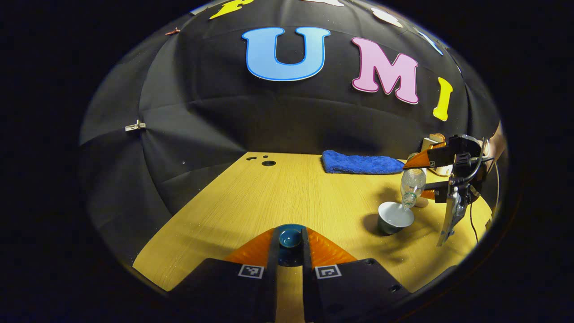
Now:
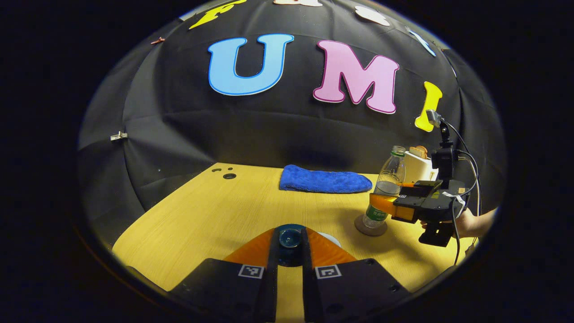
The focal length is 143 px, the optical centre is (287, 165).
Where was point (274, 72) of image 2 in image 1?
[316, 62]
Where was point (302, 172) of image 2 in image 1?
[341, 157]
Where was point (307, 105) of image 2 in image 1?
[347, 93]
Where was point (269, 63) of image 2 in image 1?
[311, 53]
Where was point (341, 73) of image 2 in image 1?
[374, 67]
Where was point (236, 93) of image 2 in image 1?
[279, 79]
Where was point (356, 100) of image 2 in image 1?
[387, 91]
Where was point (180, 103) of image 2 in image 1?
[209, 89]
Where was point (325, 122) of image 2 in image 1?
[362, 110]
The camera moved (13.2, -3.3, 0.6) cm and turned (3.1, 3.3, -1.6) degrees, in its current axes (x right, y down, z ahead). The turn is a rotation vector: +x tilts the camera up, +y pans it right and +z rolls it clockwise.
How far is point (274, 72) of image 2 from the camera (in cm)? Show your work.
Same point in image 1: (316, 62)
Lens distortion: too large to triangulate
Estimated depth ≈ 39.7 cm
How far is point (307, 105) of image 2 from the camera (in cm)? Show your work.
Same point in image 1: (347, 93)
Lens distortion: too large to triangulate
Estimated depth ≈ 46.4 cm
